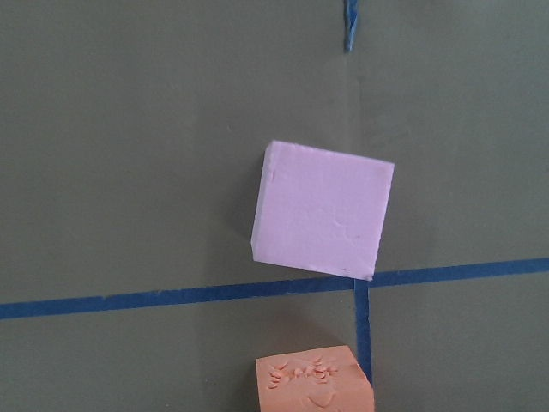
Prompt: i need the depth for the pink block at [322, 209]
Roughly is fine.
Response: 8 in

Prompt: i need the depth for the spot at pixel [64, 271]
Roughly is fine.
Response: 10 in

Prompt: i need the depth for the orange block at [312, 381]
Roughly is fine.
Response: 9 in

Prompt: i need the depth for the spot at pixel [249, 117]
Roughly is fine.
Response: 10 in

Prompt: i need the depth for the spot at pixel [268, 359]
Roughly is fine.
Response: 10 in

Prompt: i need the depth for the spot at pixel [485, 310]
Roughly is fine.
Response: 11 in

